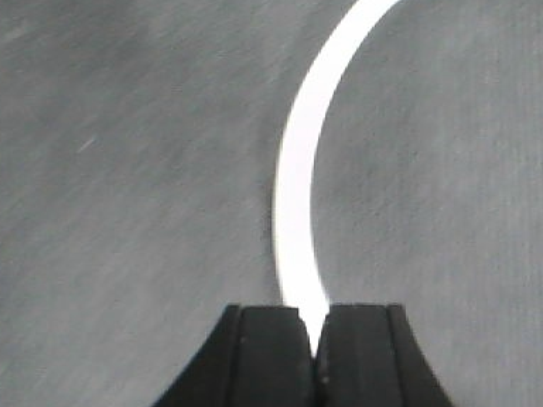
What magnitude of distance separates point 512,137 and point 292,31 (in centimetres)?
7.2

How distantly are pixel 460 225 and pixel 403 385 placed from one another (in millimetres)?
123

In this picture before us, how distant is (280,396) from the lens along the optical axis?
3.47 inches

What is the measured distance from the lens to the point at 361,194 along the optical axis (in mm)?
202

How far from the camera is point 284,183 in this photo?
192mm

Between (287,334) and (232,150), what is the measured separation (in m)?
0.106

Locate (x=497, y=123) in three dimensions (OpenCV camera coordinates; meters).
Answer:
(0.066, -0.023, 0.201)

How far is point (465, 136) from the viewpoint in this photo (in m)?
0.202

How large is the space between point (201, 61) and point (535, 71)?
97 millimetres

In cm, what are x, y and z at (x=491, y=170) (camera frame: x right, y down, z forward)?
(6.5, -1.0, 20.3)

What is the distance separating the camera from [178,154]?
201 millimetres

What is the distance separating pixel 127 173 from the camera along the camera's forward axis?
0.662 feet

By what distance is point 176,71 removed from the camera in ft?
0.649

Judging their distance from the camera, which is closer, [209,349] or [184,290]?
[209,349]

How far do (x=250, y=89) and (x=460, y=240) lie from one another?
0.076 m

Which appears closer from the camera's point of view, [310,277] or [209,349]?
[209,349]

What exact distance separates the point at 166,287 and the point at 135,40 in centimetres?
7.2

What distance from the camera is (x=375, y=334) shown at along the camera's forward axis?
0.325 ft

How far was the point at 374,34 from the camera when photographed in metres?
0.197

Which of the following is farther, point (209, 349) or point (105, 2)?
point (105, 2)

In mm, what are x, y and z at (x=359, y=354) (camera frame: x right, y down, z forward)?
(12, 20, 94)
